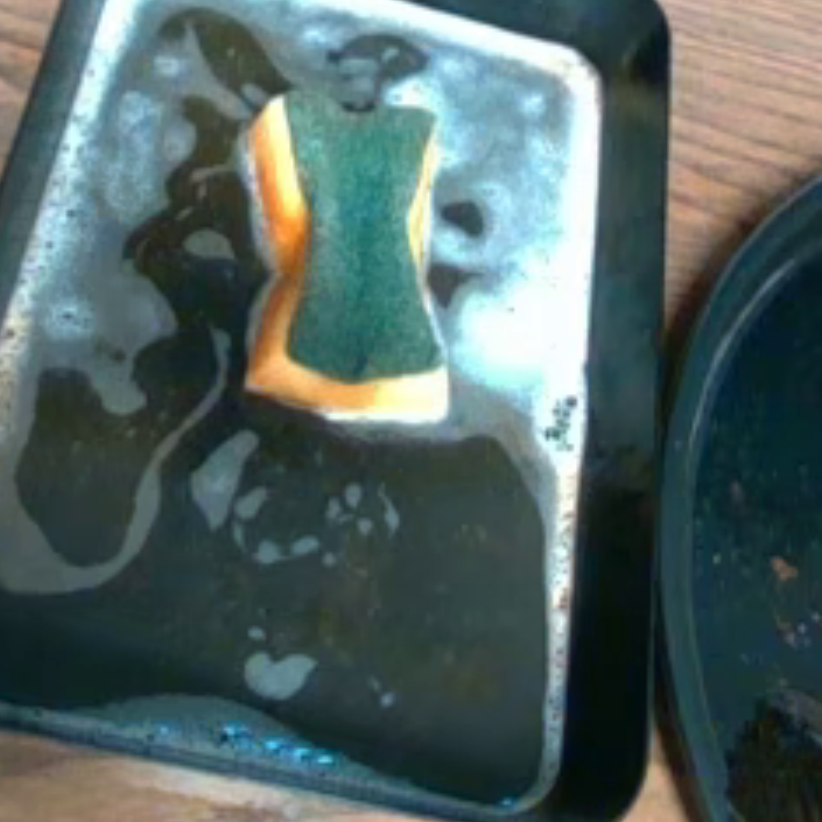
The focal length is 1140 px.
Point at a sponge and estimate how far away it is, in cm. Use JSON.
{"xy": [344, 358], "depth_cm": 30.4}
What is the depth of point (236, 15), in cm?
37.2
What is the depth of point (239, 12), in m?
0.373
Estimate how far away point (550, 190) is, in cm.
37.1
